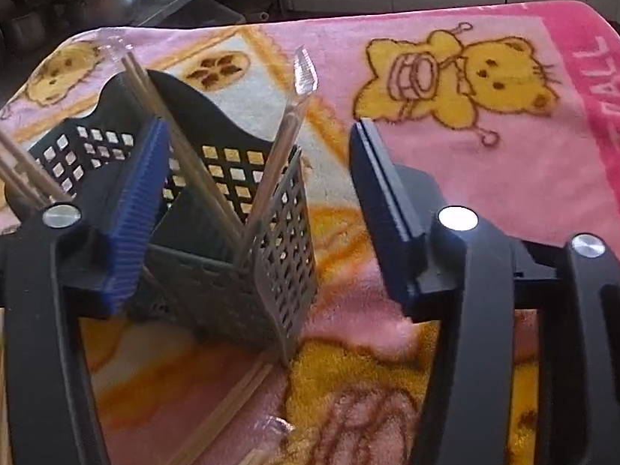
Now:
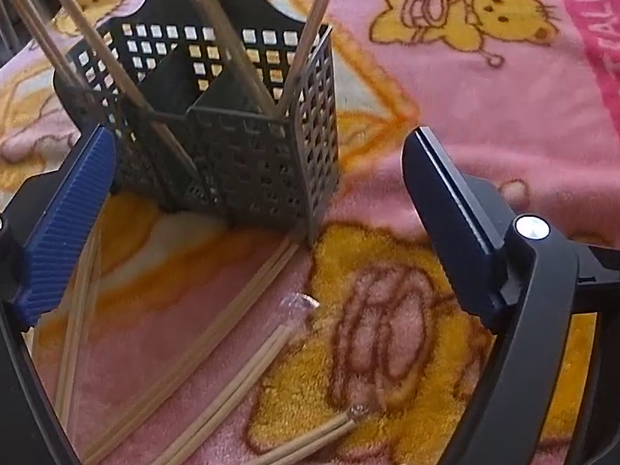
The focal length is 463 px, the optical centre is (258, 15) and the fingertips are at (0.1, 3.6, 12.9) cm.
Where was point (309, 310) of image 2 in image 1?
[284, 433]
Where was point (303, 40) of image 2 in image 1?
[270, 164]
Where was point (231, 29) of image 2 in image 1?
[188, 147]
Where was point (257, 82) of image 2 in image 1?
[220, 202]
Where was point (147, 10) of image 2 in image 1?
[100, 114]
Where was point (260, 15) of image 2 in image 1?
[219, 131]
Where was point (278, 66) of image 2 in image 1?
[244, 183]
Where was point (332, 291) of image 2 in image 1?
[308, 414]
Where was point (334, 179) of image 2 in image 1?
[311, 291]
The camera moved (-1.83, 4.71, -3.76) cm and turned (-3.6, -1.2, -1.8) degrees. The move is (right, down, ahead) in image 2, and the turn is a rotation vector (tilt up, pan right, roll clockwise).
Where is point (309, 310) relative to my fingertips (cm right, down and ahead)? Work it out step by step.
In image 1: (284, 433)
Lens distortion: too large to triangulate
Depth by eye: about 22.4 cm
Right of the camera: about 2.9 cm
Down from the camera: about 16.9 cm
From the fingertips = (right, down, depth) - fingertips = (2.9, 16.9, 22.4) - (0.1, 3.6, 12.9) = (2.8, 13.3, 9.5) cm
Between the fingers? no
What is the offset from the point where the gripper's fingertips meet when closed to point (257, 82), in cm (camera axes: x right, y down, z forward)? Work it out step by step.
In image 1: (220, 202)
Lens distortion: too large to triangulate
Depth by eye: about 28.7 cm
Right of the camera = (x - centre x) * depth / focal length = (257 - 258) * 28.7 / 463 = -0.1 cm
Down from the camera = (y - centre y) * depth / focal length = (82 - 15) * 28.7 / 463 = 4.2 cm
From the fingertips = (right, down, depth) - fingertips = (-0.1, 4.2, 28.7) - (0.1, 3.6, 12.9) = (-0.2, 0.6, 15.8) cm
Between the fingers? no
